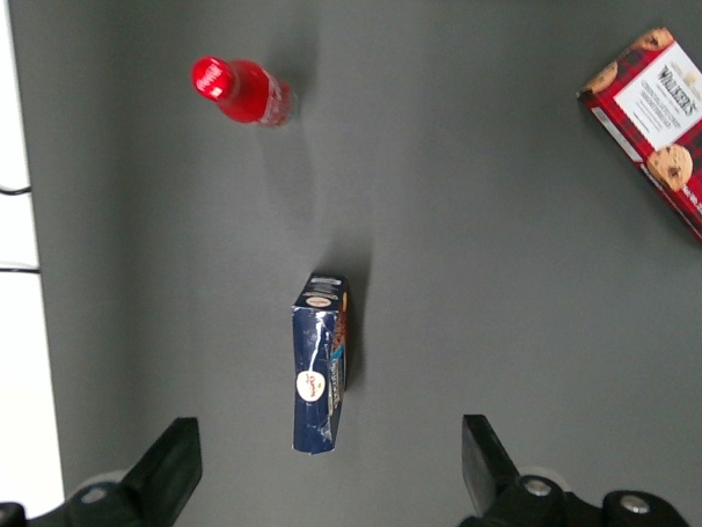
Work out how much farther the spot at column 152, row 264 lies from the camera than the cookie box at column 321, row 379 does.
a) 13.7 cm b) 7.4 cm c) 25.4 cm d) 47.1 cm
a
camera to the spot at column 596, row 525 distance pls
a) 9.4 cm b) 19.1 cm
a
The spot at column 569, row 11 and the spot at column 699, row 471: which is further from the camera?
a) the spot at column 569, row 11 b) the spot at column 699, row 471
b
